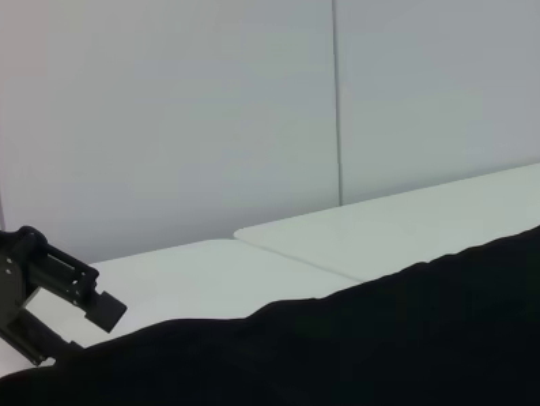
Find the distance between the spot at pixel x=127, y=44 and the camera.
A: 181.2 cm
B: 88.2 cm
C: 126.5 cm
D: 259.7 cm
B: 88.2 cm
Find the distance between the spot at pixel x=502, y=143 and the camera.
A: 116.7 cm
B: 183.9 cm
A: 116.7 cm
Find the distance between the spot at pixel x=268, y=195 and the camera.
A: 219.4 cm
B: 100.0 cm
B: 100.0 cm
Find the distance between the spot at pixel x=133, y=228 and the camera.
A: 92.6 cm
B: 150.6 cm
A: 92.6 cm
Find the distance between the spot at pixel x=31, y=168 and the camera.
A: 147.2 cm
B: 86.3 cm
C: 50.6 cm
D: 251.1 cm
B: 86.3 cm
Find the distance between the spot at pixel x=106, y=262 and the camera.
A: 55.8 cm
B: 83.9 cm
B: 83.9 cm
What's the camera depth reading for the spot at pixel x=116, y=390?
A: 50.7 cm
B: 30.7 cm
A: 50.7 cm
